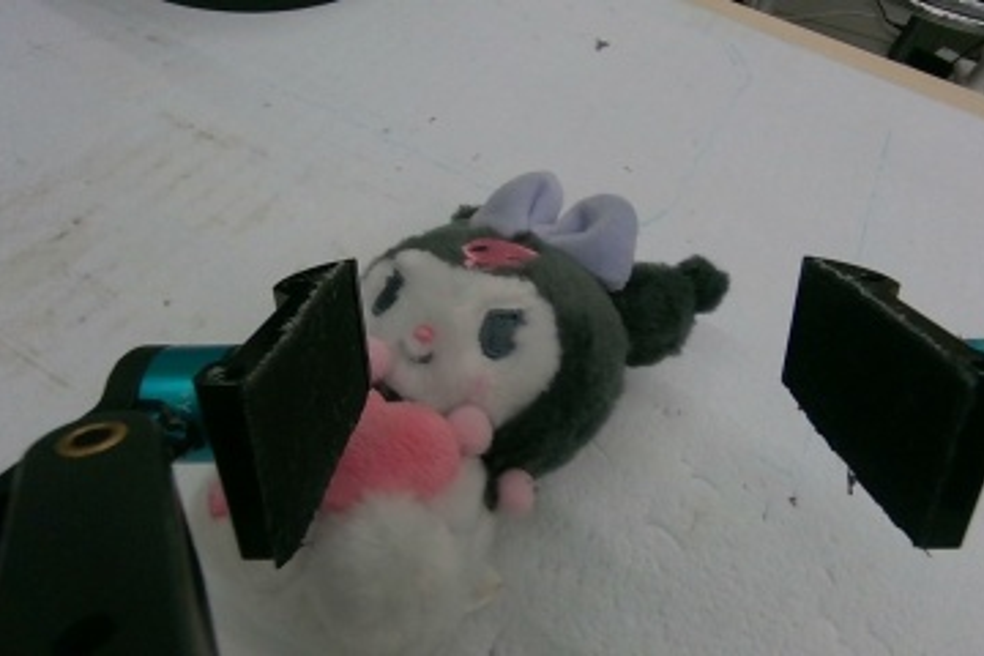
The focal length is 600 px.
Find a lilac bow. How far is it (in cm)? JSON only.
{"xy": [591, 233], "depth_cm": 14.4}
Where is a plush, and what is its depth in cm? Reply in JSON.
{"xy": [515, 307], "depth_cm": 12.3}
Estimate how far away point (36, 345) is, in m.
0.16
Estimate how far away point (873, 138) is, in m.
0.28
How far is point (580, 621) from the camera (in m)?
0.14
